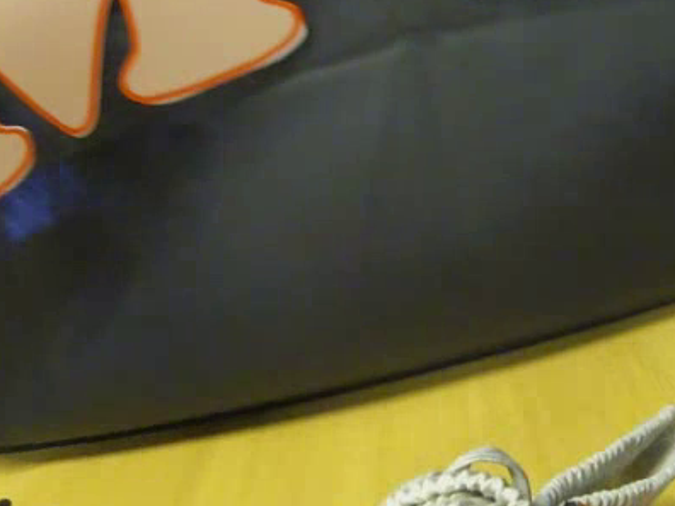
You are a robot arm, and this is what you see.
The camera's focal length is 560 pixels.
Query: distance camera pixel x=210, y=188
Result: 451 mm
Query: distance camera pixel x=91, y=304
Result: 515 mm
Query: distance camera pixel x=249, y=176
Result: 444 mm
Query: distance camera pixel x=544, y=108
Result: 394 mm
